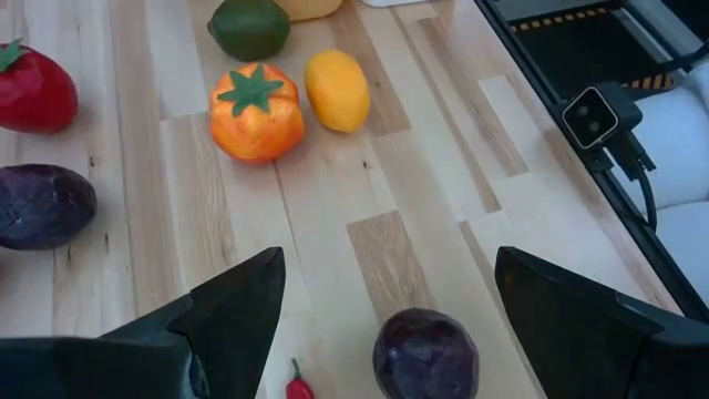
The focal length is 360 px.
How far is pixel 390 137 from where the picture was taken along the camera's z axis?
329 mm

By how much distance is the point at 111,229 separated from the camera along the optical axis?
0.908 feet

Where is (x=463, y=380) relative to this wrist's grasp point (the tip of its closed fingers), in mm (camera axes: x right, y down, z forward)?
(50, 81, 92)

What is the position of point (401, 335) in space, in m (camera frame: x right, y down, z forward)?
(0.026, 0.079, 0.216)

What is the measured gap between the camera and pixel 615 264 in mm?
291

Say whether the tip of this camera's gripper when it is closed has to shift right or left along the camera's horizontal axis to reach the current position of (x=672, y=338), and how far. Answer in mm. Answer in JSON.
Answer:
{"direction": "right", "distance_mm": 40}

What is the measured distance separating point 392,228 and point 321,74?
5.50 inches

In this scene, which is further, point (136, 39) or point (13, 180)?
point (136, 39)

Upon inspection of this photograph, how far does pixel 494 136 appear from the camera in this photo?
337mm

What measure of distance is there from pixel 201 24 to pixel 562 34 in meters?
1.782

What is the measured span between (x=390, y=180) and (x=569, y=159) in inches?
6.76

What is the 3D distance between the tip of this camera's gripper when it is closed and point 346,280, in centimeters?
16.9

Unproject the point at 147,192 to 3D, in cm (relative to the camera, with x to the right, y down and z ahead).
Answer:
(-17.2, -0.9, 29.1)

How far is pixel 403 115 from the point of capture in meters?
0.342

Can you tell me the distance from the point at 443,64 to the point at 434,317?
26.5 centimetres

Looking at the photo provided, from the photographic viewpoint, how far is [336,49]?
0.372 meters

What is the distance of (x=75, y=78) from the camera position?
334 millimetres

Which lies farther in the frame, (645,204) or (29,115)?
(645,204)

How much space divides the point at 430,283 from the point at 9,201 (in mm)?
289

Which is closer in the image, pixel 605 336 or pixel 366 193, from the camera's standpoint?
pixel 605 336

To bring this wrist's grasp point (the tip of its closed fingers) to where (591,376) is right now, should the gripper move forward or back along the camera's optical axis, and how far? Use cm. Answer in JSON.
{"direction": "back", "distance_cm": 4.0}

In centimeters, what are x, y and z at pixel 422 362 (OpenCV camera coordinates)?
(3.6, 9.0, 20.2)

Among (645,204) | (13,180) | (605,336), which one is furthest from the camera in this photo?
(645,204)

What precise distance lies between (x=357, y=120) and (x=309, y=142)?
0.160ft

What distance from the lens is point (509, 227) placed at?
299 millimetres

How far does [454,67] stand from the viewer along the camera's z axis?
0.373 metres

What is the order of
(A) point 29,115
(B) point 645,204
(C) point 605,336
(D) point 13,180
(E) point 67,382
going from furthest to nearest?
(B) point 645,204 > (A) point 29,115 > (D) point 13,180 > (C) point 605,336 > (E) point 67,382
